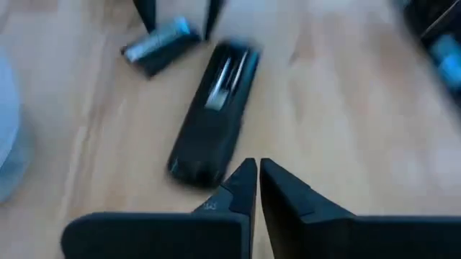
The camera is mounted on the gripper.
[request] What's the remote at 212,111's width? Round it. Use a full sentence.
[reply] In reality, the remote at 212,111 is 4 centimetres wide.
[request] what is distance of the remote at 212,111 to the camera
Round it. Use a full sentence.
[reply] The z-distance from the camera to the remote at 212,111 is 18 centimetres.
